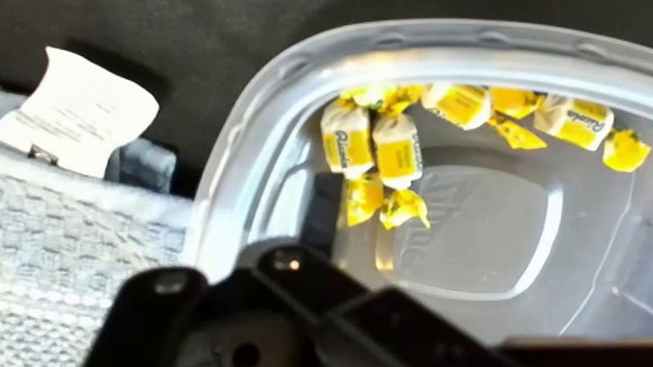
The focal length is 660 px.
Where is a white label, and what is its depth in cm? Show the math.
Pixel: (90, 110)
Edge pixels: (54, 163), (101, 68)
Span in pixels = sqrt((101 - 54)^2 + (163 - 68)^2) = 106 px
True span: about 3.1 cm
Distance = focal length * true span / span in pixels = 660 * 3.1 / 106 = 19.3 cm
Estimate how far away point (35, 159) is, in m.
0.195
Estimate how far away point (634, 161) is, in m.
0.214
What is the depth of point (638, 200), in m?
0.230
